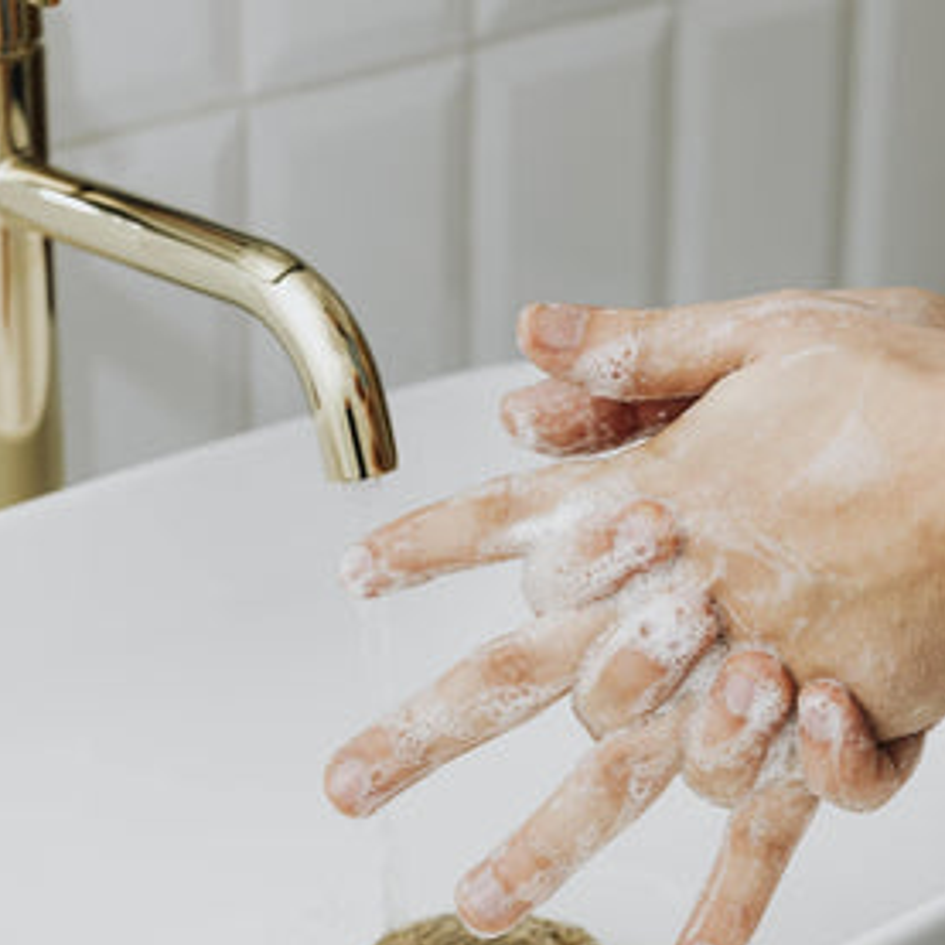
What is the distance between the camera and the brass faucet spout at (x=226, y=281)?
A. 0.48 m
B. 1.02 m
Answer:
B. 1.02 m
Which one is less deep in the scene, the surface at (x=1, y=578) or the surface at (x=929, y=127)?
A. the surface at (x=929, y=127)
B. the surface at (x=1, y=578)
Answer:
B. the surface at (x=1, y=578)
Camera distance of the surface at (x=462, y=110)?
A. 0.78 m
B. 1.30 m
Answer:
B. 1.30 m
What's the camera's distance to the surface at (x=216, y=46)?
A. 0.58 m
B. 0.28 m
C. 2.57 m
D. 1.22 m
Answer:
D. 1.22 m
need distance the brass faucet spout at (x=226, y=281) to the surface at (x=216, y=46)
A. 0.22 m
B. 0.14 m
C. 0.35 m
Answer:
A. 0.22 m
